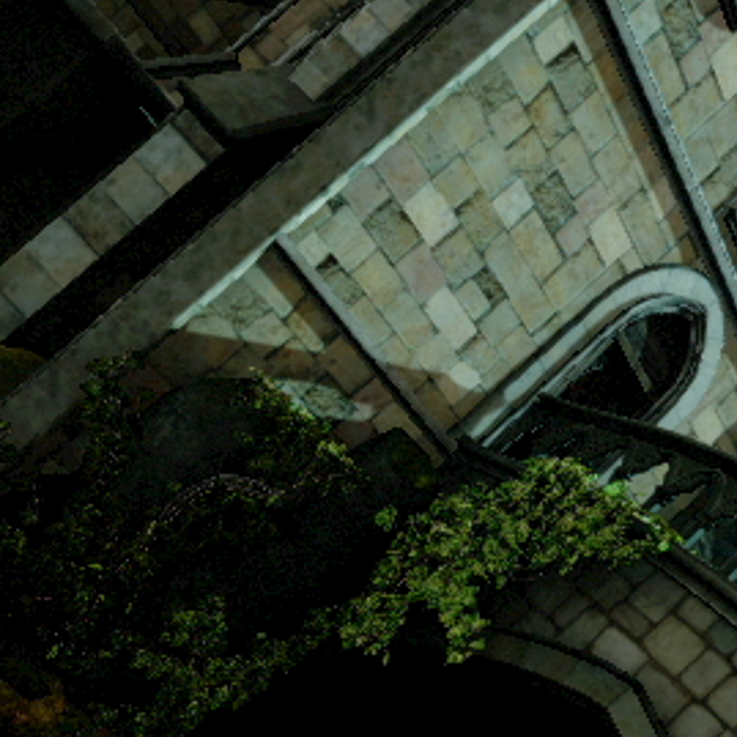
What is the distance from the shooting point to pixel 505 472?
33.9 ft

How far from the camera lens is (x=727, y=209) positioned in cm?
1212

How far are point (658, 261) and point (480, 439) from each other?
339 cm

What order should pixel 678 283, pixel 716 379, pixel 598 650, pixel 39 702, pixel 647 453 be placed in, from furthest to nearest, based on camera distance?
1. pixel 716 379
2. pixel 678 283
3. pixel 647 453
4. pixel 39 702
5. pixel 598 650

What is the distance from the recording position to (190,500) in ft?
30.9

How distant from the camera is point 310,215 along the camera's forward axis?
32.8ft

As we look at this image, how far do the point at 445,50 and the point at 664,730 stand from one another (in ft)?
23.8

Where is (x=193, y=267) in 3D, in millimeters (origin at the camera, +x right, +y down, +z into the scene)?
(-1699, -938, 9747)

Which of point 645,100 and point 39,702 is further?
point 645,100

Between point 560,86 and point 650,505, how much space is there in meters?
4.95

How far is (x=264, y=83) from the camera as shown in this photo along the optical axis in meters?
11.7

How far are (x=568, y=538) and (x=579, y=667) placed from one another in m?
1.39

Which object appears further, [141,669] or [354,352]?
[354,352]

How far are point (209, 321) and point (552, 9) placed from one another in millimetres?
5063

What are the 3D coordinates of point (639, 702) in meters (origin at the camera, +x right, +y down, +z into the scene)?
(2.32, 2.85, 6.89)

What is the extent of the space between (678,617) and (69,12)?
352 inches

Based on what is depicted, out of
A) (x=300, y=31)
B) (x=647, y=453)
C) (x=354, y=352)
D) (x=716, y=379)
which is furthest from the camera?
(x=300, y=31)

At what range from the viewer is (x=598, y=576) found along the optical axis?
27.3 ft

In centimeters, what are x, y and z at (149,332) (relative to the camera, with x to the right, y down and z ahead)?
(-214, -26, 962)

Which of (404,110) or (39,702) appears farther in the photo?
(404,110)

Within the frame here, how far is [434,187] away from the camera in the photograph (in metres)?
10.4

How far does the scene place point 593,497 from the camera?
8.86 m

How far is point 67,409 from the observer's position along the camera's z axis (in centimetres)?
949
